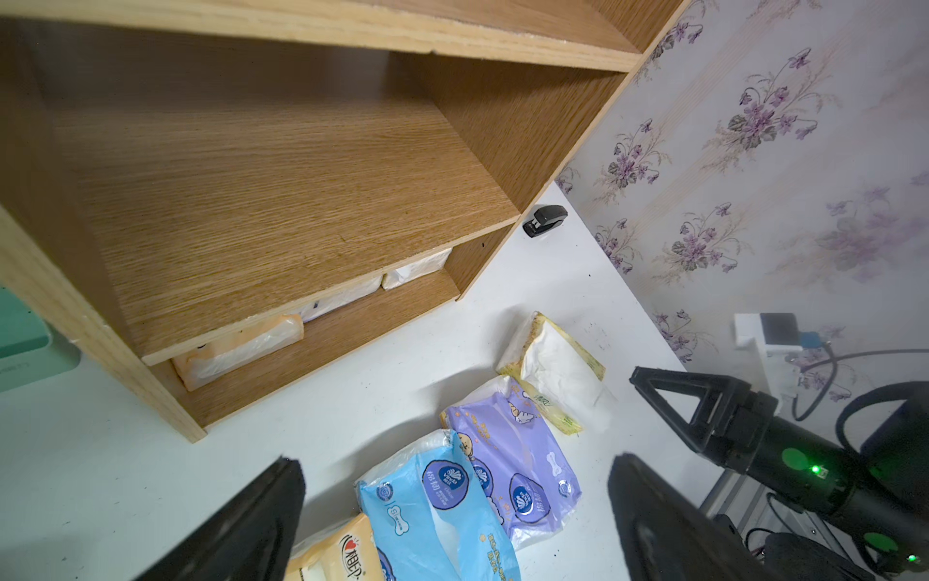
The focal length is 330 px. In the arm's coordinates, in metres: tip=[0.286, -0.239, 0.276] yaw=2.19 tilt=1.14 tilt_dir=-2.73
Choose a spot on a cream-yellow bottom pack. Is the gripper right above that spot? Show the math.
Cream-yellow bottom pack: pixel (337, 555)
Where the gripper would land: (338, 515)
Offset right in the image ≈ -0.002 m
Offset up in the image ≈ -0.025 m
Image right, in the arm's axes = (cos(yaw), sin(yaw)) = (cos(2.19), sin(2.19)) = (-0.580, 0.814)
Image up, in the arm's axes = (-sin(yaw), cos(yaw)) = (-0.814, -0.580)
Move = offset right × image right + offset up × image up = -0.002 × (-0.580, 0.814) + (-0.025) × (-0.814, -0.580) = (0.022, 0.013) m
Goal = tip + move = (0.286, -0.239) + (0.022, 0.013) = (0.308, -0.226) m
Length of the move = √(0.022² + 0.013²) = 0.026 m
Lined up (within 0.02 m)? 0.026 ≥ 0.02, so no
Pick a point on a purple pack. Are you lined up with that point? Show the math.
Purple pack: pixel (524, 473)
Where the gripper would land: (338, 515)
Offset right in the image ≈ 0.166 m
Offset up in the image ≈ 0.034 m
Image right, in the arm's axes = (cos(yaw), sin(yaw)) = (cos(2.19), sin(2.19)) = (-0.580, 0.814)
Image up, in the arm's axes = (-sin(yaw), cos(yaw)) = (-0.814, -0.580)
Move = offset right × image right + offset up × image up = 0.166 × (-0.580, 0.814) + 0.034 × (-0.814, -0.580) = (-0.124, 0.115) m
Goal = tip + move = (0.286, -0.239) + (-0.124, 0.115) = (0.162, -0.124) m
Length of the move = √((-0.124)² + 0.115²) = 0.169 m
Lined up (within 0.02 m)? 0.169 ≥ 0.02, so no
